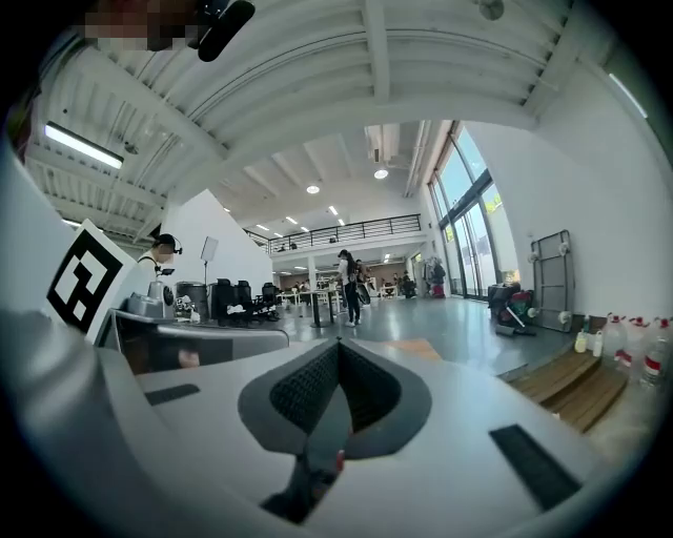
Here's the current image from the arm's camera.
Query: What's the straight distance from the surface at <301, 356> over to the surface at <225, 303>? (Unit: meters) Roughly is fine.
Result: 3.50 meters
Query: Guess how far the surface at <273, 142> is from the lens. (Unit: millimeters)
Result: 1342 millimeters
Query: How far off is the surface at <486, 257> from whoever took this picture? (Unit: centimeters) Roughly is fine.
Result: 262 centimeters
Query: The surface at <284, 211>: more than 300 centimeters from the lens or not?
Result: yes
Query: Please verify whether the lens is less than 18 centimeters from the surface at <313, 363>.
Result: yes
